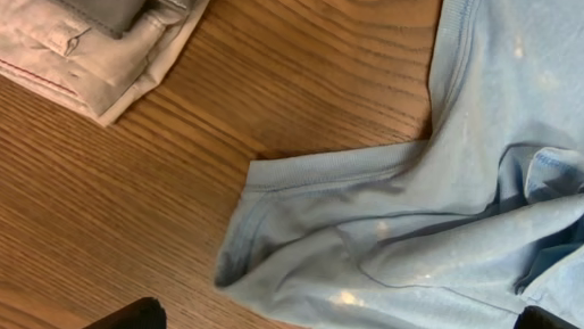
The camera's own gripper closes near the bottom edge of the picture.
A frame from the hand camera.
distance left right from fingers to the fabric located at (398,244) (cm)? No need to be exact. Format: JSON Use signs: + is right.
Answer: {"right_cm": 4}
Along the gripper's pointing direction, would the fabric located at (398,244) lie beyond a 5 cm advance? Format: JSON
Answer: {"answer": true}
